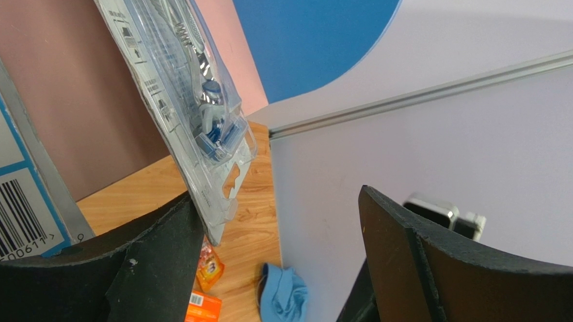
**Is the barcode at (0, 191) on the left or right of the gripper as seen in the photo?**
Left

